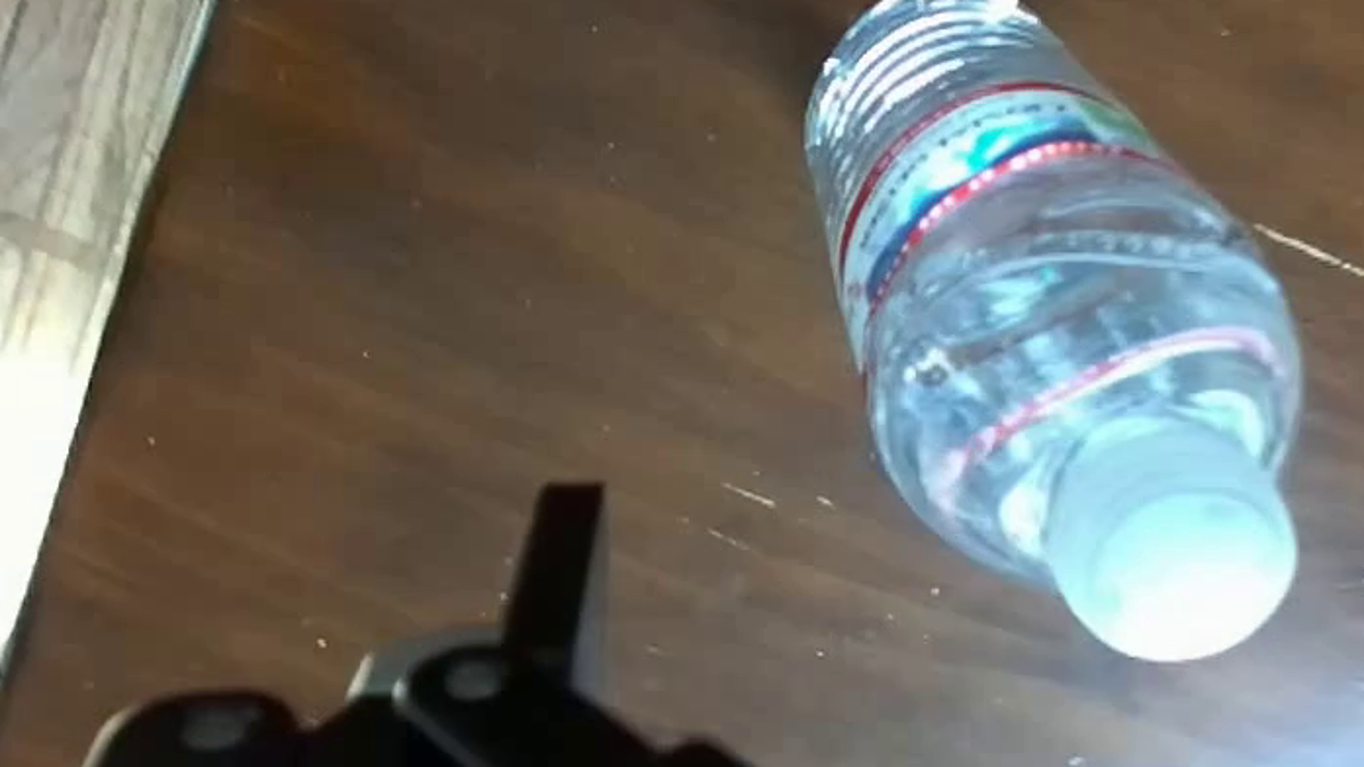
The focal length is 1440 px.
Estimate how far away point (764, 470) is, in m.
0.399
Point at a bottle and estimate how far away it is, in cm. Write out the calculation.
Position in the image: (1063, 300)
Opposite edges: (895, 483), (1197, 187)
Size in the image = sqrt((1197 - 895)**2 + (483 - 187)**2) = 423 px
Real size ~ 6.1 cm
Distance = focal length * real size / size in the image = 1440 * 6.1 / 423 = 20.8 cm
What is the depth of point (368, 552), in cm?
40.9
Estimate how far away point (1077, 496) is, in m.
0.177
